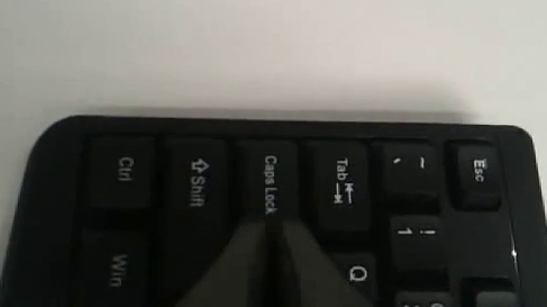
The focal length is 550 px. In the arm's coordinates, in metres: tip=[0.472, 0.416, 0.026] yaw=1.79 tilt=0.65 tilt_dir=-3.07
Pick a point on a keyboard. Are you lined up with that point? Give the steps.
Keyboard: pixel (426, 213)
Going straight down, the gripper lands at: (253, 288)
Offset right in the image ~ 0.043 m
Offset up in the image ~ 0.019 m
Image right, in the arm's axes = (cos(yaw), sin(yaw)) = (cos(1.79), sin(1.79)) = (-0.217, 0.976)
Image up, in the arm's axes = (-sin(yaw), cos(yaw)) = (-0.976, -0.217)
Move = offset right * image right + offset up * image up = 0.043 * (-0.217, 0.976) + 0.019 * (-0.976, -0.217) = (-0.028, 0.038) m
New position = tip + move = (0.472, 0.416) + (-0.028, 0.038) = (0.444, 0.454) m
Length of the move = sqrt((-0.028)**2 + 0.038**2) = 0.047 m
Lined up (within 0.02 m)? 0.047 >= 0.02, so no
